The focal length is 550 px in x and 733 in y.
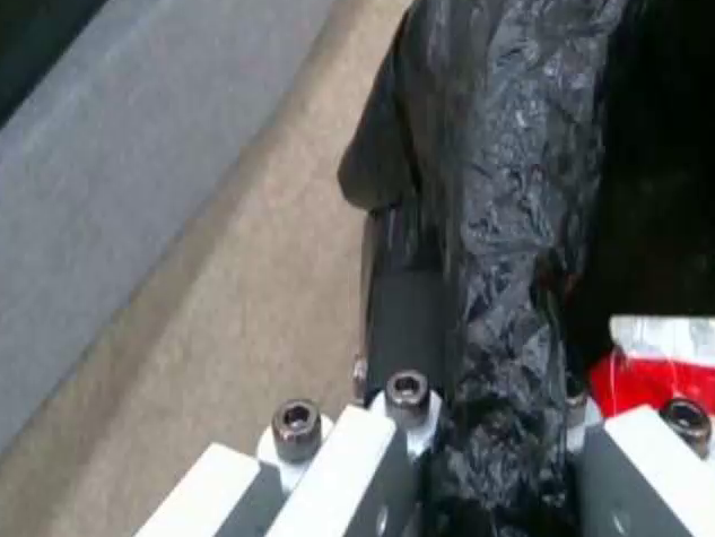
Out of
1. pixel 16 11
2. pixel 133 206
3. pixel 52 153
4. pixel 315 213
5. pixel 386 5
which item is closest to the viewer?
pixel 16 11

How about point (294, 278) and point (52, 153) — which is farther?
point (294, 278)

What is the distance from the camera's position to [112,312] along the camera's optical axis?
495 millimetres

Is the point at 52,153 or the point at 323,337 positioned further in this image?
the point at 323,337

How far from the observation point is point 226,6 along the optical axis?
0.449 metres

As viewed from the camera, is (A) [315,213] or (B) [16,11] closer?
(B) [16,11]

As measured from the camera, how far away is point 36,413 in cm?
47.4

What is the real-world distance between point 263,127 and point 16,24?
0.264 metres

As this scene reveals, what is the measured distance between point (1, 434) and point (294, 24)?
358mm

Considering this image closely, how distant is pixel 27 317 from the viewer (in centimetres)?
41.5

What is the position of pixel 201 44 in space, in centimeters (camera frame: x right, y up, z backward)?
(-12.1, 13.2, -44.2)

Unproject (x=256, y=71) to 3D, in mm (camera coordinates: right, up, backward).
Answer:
(-92, 138, -522)

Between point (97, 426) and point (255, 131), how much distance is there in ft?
0.805

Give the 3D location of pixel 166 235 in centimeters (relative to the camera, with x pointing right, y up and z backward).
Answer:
(-17.0, 2.3, -51.2)

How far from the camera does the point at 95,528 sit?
1.434 feet

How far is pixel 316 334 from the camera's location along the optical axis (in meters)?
0.486

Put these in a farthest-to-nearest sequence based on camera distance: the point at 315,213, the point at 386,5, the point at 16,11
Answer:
the point at 386,5
the point at 315,213
the point at 16,11

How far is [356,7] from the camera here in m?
0.632

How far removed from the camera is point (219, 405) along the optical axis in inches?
18.37

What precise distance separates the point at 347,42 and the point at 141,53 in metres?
0.270

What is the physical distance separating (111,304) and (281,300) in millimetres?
142

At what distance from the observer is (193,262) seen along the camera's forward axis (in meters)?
0.518

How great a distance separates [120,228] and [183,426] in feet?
0.423
